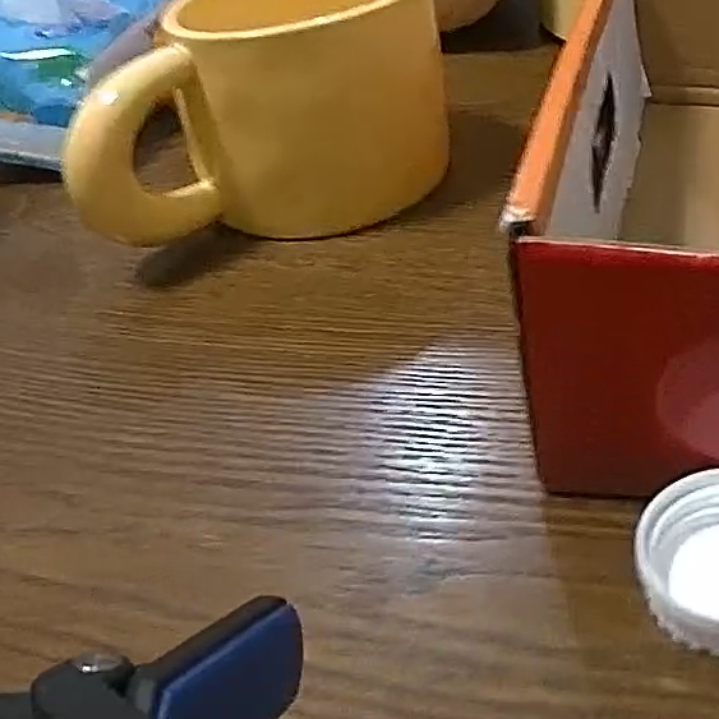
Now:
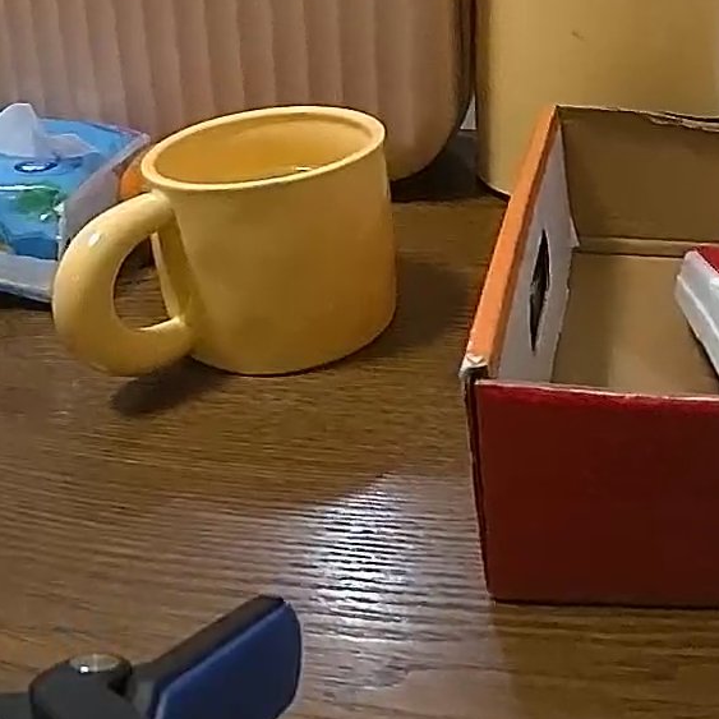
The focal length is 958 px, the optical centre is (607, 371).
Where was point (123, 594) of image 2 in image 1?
[132, 488]
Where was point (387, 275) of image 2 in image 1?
[438, 129]
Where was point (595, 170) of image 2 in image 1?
[667, 13]
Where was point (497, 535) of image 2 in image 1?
[547, 419]
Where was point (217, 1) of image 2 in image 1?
out of view
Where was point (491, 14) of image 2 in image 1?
out of view
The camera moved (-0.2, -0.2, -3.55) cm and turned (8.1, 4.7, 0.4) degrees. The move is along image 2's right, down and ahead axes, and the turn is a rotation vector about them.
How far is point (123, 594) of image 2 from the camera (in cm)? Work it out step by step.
In image 1: (132, 488)
Lens distortion: too large to triangulate
Estimated depth ≈ 24.0 cm
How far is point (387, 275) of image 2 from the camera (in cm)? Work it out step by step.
In image 1: (438, 129)
Lens distortion: too large to triangulate
Estimated depth ≈ 36.2 cm
